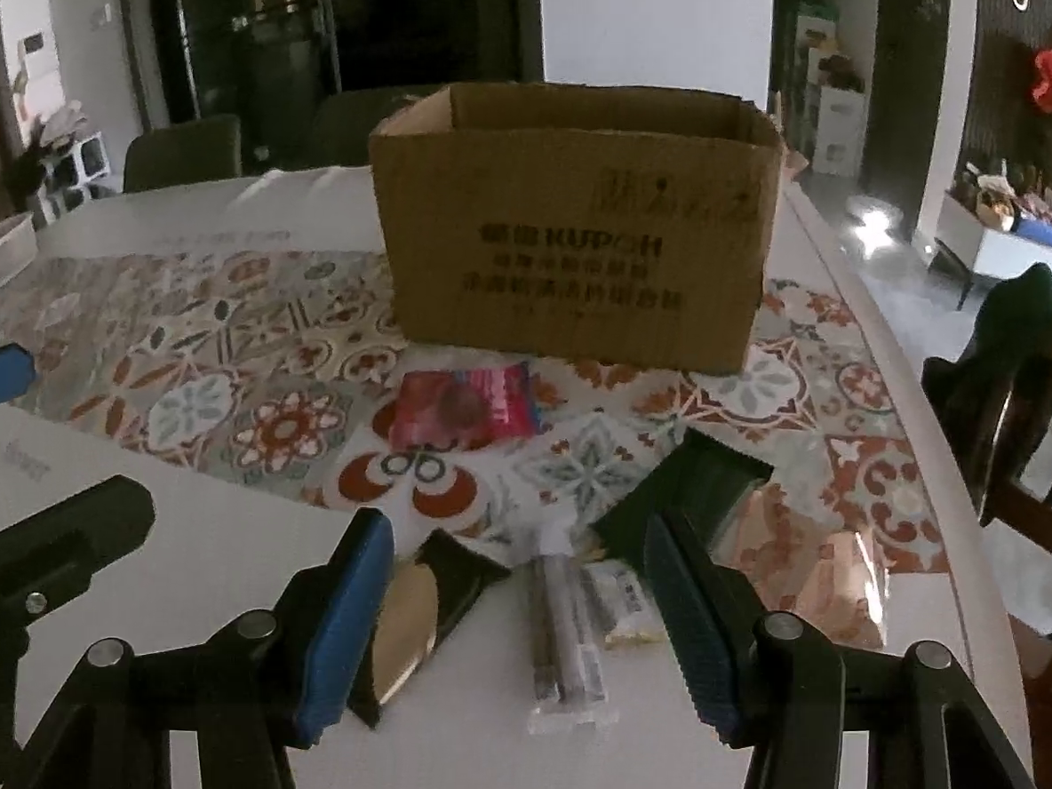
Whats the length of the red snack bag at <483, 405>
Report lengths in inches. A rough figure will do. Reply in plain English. Best guess, 3 in.
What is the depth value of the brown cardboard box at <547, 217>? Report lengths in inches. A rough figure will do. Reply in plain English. Somewhere near 11 in.
